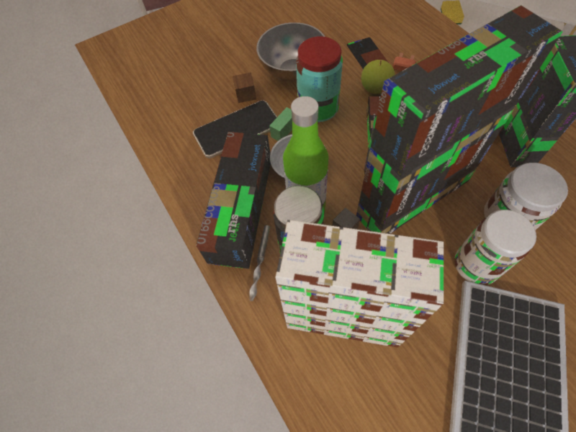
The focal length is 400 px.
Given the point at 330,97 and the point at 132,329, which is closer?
the point at 330,97

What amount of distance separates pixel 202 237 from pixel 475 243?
14.19 inches

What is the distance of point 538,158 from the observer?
641 millimetres

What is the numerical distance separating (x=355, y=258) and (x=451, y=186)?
1.042 ft

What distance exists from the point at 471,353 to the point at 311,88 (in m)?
0.46

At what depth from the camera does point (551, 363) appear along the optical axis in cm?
50.5

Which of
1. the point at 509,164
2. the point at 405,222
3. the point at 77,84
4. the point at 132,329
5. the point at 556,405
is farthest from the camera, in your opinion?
the point at 77,84

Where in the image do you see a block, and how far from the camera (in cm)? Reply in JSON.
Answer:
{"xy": [281, 125], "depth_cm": 69.0}

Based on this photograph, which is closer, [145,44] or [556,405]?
[556,405]

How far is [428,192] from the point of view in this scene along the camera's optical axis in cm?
56.8

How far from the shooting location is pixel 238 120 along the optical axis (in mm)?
730

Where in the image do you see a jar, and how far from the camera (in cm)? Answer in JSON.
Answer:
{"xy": [320, 74], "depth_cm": 62.9}

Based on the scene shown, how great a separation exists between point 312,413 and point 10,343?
1.09 meters

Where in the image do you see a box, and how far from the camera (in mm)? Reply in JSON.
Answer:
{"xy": [543, 107], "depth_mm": 565}

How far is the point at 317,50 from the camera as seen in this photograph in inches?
24.80

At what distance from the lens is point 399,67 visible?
77.1 cm

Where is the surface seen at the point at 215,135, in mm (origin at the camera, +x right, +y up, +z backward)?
(-130, 144, -716)

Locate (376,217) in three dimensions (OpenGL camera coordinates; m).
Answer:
(0.126, -0.002, -0.567)

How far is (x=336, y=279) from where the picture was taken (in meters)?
0.36

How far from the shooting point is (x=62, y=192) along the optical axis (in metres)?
1.42
